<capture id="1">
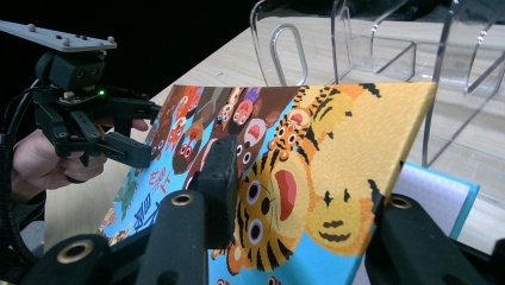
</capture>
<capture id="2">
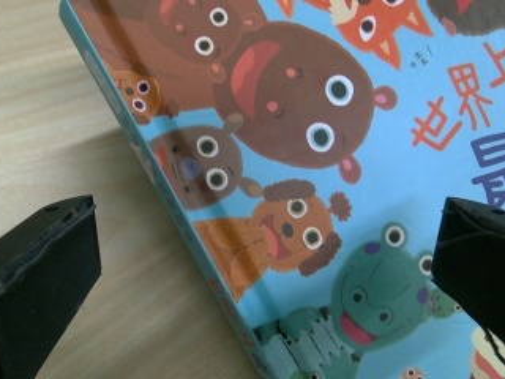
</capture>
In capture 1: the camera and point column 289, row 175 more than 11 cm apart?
nope
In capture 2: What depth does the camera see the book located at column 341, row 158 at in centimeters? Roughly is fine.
approximately 9 cm
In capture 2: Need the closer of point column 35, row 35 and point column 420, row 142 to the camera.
point column 420, row 142
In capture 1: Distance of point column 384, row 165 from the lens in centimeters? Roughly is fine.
approximately 6 cm
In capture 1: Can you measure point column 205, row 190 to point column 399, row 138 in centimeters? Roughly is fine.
approximately 5 cm
